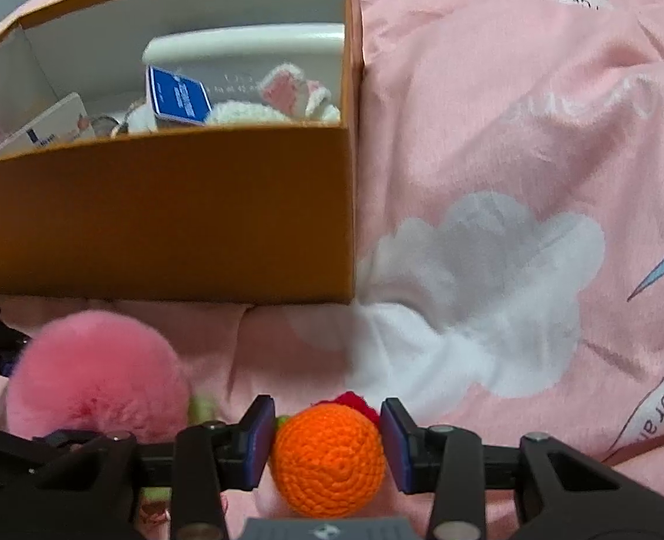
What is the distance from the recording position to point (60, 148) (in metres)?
0.136

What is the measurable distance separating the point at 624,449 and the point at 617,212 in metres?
0.095

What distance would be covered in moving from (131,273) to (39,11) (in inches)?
10.90

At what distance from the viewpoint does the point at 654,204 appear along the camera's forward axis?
13.6cm

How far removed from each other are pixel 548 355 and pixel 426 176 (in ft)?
0.338

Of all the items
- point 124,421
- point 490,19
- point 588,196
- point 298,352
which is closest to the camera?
point 124,421

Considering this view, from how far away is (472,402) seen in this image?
0.178 meters

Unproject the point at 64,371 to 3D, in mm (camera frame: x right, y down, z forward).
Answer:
(-101, 36, 141)

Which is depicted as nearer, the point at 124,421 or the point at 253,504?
the point at 124,421

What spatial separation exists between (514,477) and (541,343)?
0.100 meters

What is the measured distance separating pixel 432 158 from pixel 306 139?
0.100 metres

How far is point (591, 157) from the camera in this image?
0.535 feet

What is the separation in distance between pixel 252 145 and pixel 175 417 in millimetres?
104

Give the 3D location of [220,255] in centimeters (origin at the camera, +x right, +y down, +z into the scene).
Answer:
(-4.9, -0.7, 19.1)

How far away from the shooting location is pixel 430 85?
243 millimetres

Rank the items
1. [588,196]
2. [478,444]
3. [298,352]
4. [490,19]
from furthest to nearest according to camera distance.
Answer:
[490,19], [298,352], [588,196], [478,444]

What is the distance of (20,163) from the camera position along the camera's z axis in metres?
0.141

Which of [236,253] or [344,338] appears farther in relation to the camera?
[344,338]

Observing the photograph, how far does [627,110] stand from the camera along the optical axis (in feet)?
0.506

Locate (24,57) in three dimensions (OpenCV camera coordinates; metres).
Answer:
(-0.275, -0.199, 0.292)

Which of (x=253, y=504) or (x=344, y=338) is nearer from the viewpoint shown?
(x=253, y=504)

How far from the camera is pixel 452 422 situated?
0.177 m

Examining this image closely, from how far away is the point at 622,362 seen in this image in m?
0.128
